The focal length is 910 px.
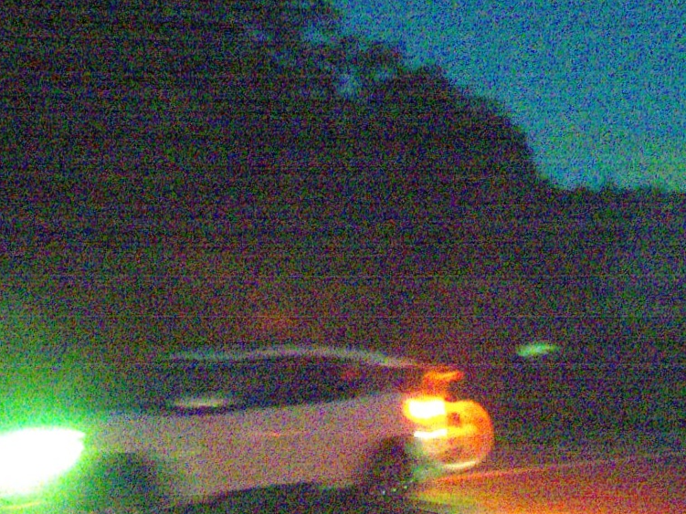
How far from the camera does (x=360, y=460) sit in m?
8.05

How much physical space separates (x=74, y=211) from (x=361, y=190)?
32.0 ft

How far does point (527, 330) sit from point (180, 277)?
10445mm

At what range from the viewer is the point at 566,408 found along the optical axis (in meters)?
21.2

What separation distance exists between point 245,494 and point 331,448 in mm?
923

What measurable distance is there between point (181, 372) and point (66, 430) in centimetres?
157

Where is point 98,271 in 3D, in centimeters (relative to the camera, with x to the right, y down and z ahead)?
(-531, 33, 1980)

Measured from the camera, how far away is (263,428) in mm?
7447

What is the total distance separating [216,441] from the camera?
7107mm

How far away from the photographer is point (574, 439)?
1747 cm

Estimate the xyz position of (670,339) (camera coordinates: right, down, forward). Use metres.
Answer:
(10.99, 2.68, 30.26)

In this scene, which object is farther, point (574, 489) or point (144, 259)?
point (144, 259)

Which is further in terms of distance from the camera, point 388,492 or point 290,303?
point 290,303

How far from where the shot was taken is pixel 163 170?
25.3m

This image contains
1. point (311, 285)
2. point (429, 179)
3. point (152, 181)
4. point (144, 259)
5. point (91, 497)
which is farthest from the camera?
point (429, 179)

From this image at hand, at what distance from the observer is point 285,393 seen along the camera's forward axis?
8299 mm

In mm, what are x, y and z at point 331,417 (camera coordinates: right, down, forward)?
(-104, 1361, 7897)

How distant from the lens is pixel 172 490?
6969 millimetres

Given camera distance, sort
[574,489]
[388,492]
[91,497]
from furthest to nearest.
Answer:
[574,489], [388,492], [91,497]

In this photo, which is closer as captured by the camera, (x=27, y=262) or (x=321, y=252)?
(x=27, y=262)

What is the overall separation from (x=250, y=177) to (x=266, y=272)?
2638 cm

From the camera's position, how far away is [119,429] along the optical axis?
6.85 meters

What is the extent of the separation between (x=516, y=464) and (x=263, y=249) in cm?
1583
